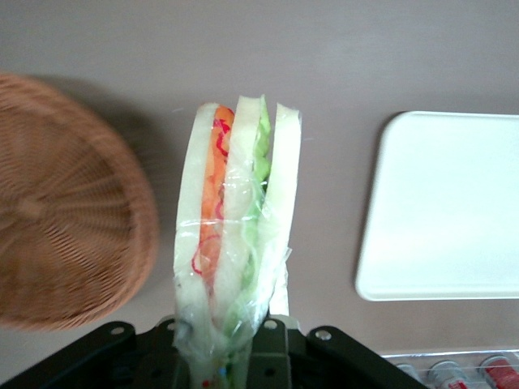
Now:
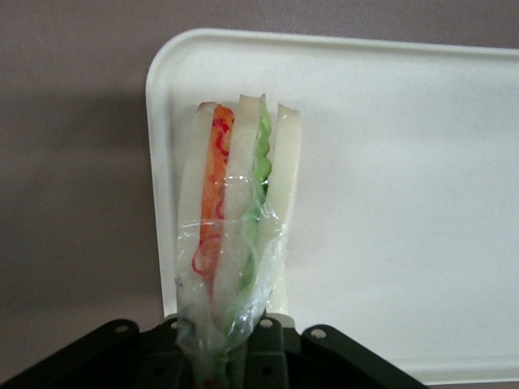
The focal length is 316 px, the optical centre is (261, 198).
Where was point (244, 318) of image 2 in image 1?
moved
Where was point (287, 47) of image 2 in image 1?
[445, 113]
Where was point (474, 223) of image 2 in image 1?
out of view
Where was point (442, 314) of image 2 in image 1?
[507, 254]
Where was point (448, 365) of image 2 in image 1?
[508, 287]
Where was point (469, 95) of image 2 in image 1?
out of view
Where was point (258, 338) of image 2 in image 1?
on the gripper
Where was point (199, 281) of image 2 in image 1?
moved
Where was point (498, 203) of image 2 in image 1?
out of view
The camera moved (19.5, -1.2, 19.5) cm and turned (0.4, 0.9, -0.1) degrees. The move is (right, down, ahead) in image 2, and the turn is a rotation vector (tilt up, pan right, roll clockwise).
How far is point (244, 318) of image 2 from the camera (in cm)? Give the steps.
In image 1: it moved, so can't triangulate
Depth by eye ≈ 10.7 cm
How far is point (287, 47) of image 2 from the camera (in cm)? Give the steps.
In image 1: (445, 113)
Lens distortion: small
With the camera's turn undone = (445, 113) rotated by (-0.4, -0.9, 0.1) degrees = (438, 116)
Disparity in x = 438 - 287 = 151 px
Pixels from centre = 438 - 261 = 177 px
Depth = (focal length * move right - pixels from centre * move ahead) / disparity = (316 * 19.5 - 177 * 19.5) / 151 = (6162 - 3451.5) / 151 = 2710.5 / 151 = 18.0 cm
